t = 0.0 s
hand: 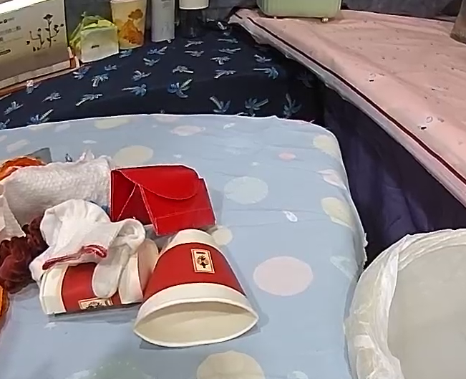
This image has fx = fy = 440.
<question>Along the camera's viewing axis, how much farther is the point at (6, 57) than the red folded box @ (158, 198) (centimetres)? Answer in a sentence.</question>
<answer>The point at (6, 57) is more remote from the camera than the red folded box @ (158, 198) by 56.6 centimeters.</answer>
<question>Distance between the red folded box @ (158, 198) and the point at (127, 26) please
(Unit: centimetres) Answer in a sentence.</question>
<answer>The point at (127, 26) lies at a distance from the red folded box @ (158, 198) of about 77.2 centimeters.</answer>
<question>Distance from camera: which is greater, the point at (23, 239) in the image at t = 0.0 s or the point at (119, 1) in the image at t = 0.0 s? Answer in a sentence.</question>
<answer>Of the point at (23, 239) in the image at t = 0.0 s and the point at (119, 1) in the image at t = 0.0 s, the camera is farther from the point at (119, 1) in the image at t = 0.0 s.</answer>
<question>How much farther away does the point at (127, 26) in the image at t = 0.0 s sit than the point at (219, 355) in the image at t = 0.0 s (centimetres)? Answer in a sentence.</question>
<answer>The camera's distance to the point at (127, 26) in the image at t = 0.0 s is greater than its distance to the point at (219, 355) in the image at t = 0.0 s by 68.9 centimeters.</answer>
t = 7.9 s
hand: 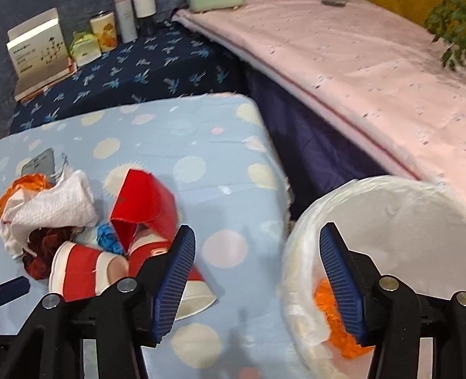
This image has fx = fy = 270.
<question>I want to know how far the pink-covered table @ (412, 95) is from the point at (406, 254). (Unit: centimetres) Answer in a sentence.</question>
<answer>Going straight from the pink-covered table @ (412, 95) to the point at (406, 254) covers 26.9 centimeters.</answer>
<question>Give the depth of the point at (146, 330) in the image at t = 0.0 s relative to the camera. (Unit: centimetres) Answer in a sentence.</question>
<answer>The point at (146, 330) in the image at t = 0.0 s is at a depth of 29.8 centimeters.</answer>
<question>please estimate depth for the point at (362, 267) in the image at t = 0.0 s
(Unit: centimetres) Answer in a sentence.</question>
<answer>The point at (362, 267) in the image at t = 0.0 s sits 39.3 centimeters from the camera.</answer>
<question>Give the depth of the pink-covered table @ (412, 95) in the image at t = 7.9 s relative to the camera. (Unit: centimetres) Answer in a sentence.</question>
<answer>As far as I can tell, the pink-covered table @ (412, 95) in the image at t = 7.9 s is 38.0 centimeters from the camera.</answer>
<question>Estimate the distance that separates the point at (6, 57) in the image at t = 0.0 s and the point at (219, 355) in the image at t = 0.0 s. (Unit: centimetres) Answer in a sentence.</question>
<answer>The direct distance between the point at (6, 57) in the image at t = 0.0 s and the point at (219, 355) in the image at t = 0.0 s works out to 93.3 centimeters.</answer>
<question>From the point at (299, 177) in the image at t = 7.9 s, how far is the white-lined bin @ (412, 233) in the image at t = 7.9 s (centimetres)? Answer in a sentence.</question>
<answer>The point at (299, 177) in the image at t = 7.9 s and the white-lined bin @ (412, 233) in the image at t = 7.9 s sit about 50.4 centimeters from each other.</answer>
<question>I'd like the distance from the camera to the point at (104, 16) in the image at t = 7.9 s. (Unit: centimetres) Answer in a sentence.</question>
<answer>The estimated depth of the point at (104, 16) in the image at t = 7.9 s from the camera is 69.3 centimeters.</answer>
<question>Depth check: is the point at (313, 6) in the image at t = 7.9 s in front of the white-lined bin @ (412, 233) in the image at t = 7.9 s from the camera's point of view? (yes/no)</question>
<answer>No.</answer>
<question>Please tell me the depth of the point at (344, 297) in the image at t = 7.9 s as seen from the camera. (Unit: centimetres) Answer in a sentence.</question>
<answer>The camera sees the point at (344, 297) in the image at t = 7.9 s at a depth of 8.2 centimeters.</answer>
